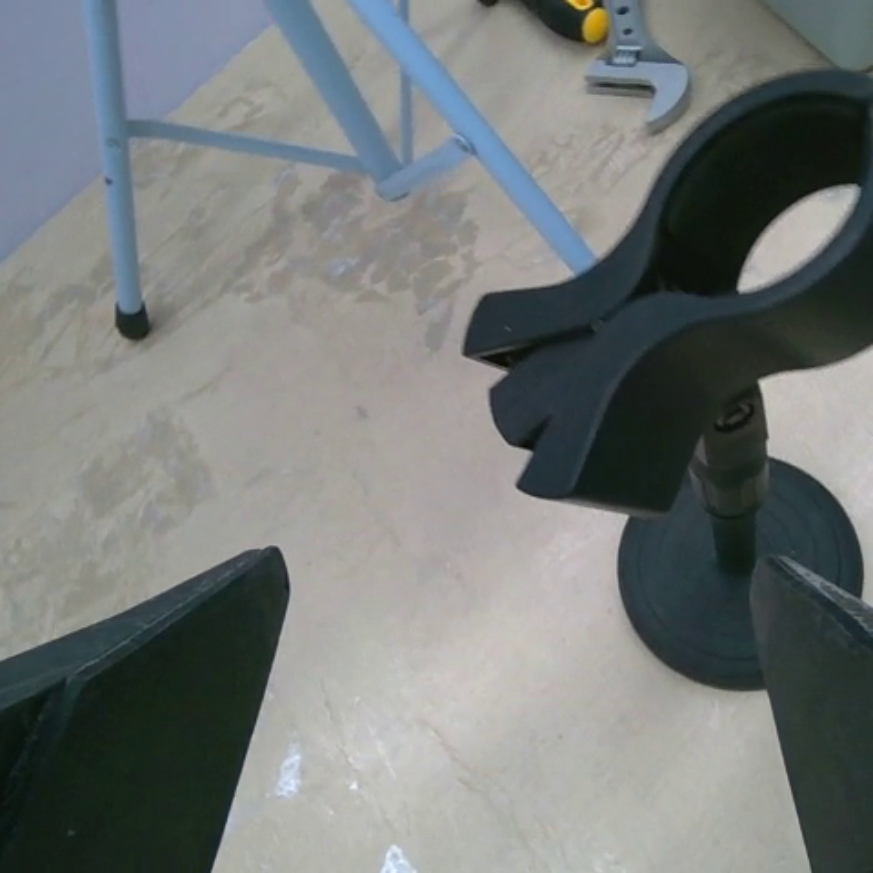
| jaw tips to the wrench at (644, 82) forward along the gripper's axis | 407 mm |
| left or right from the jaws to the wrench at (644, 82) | right |
